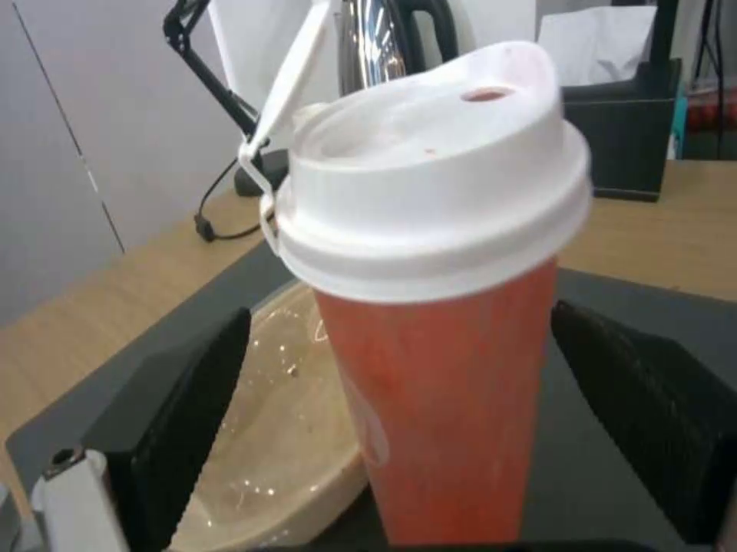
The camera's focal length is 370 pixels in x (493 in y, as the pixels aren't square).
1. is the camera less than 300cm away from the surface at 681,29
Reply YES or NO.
YES
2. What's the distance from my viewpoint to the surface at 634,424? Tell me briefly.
Roughly 8.7cm.
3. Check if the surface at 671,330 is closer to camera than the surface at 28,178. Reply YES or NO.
YES
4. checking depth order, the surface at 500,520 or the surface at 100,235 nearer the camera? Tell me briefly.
The surface at 500,520 sits closer.
